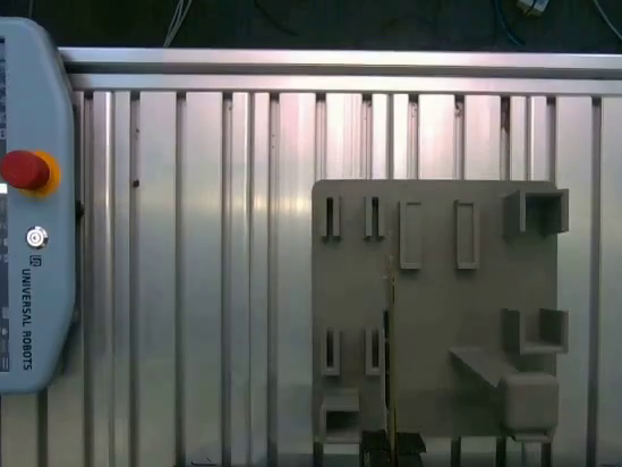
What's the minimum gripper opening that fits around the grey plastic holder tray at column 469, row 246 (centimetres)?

I'd say 19.8 cm.

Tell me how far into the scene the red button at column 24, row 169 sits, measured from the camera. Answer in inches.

About 12.9 in.

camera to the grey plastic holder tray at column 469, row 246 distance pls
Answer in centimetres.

36.9 cm, roughly.

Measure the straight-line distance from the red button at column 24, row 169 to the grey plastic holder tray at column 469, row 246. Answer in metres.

Close to 0.345 m.

